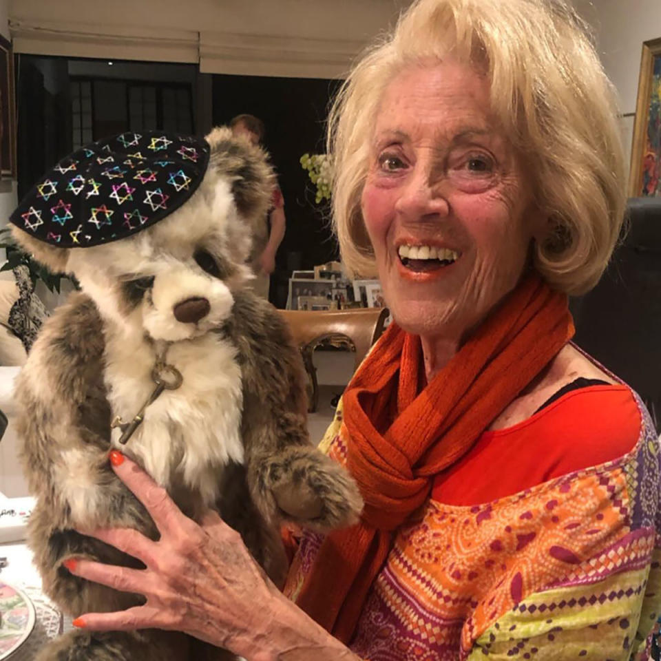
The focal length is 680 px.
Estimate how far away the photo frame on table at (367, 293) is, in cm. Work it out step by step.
Endpoints: (353, 293), (381, 293)
Real size ≈ 15.2 cm
Apparent size = 381 - 353 = 28 px
Depth = focal length × real size / apparent size = 680 × 15.2 / 28 = 369.1 cm
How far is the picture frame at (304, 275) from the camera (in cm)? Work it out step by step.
Endpoints: (291, 274), (315, 274)
Real size ≈ 14.2 cm
Apparent size = 315 - 291 = 24 px
Depth = focal length × real size / apparent size = 680 × 14.2 / 24 = 402.3 cm
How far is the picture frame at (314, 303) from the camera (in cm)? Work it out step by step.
Endpoints: (297, 303), (336, 303)
Real size ≈ 21.6 cm
Apparent size = 336 - 297 = 39 px
Depth = focal length × real size / apparent size = 680 × 21.6 / 39 = 376.6 cm
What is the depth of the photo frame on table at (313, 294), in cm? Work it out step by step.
Endpoints: (287, 300), (334, 300)
Real size ≈ 27.5 cm
Apparent size = 334 - 287 = 47 px
Depth = focal length × real size / apparent size = 680 × 27.5 / 47 = 397.9 cm
